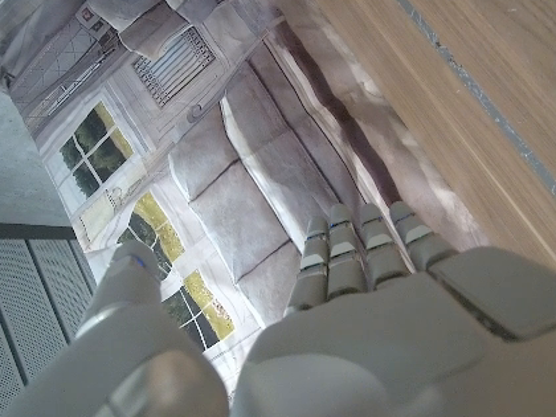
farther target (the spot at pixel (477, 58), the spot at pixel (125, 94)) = the spot at pixel (125, 94)
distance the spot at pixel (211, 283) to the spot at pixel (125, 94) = 524 mm
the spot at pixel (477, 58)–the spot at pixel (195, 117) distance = 618 mm
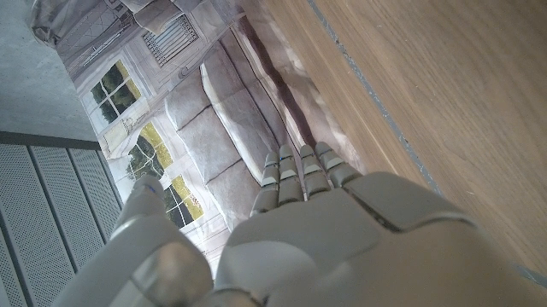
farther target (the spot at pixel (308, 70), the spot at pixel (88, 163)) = the spot at pixel (88, 163)
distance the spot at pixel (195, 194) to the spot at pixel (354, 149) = 516 mm
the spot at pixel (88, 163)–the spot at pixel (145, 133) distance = 1201 mm
